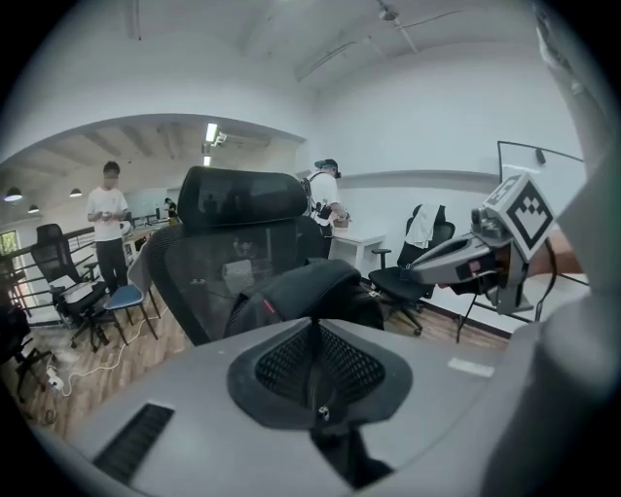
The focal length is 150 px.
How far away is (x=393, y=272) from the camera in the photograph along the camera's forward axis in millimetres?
1349

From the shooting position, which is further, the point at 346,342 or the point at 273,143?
the point at 273,143

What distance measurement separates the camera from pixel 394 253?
1.634 meters

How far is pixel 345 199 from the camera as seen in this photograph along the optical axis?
6.711ft

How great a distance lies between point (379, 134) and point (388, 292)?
171.3 cm

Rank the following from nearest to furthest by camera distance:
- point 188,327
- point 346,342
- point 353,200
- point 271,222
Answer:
point 346,342, point 188,327, point 271,222, point 353,200

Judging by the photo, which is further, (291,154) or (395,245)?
(291,154)

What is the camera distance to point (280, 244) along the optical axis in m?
0.444

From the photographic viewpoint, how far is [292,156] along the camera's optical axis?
2.751 m

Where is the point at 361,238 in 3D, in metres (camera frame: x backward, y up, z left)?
(-1.411, 0.097, -0.509)

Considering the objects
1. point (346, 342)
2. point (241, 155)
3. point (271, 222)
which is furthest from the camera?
point (241, 155)

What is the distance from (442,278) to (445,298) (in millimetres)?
1765

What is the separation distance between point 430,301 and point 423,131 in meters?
1.824

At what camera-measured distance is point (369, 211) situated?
5.910 ft

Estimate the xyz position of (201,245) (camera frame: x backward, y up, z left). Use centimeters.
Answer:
(-30.0, 0.6, 25.4)

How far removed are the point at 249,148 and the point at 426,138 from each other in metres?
4.665

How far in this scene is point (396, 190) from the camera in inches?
57.88

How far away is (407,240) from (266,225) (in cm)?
149.9

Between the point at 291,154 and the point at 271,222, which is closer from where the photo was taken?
the point at 271,222

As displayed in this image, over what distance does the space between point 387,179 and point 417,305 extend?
1.476m

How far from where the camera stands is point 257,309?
17.0 centimetres

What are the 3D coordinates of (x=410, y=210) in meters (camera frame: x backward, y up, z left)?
(-1.401, 0.417, -1.096)

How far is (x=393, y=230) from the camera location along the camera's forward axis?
1599 mm
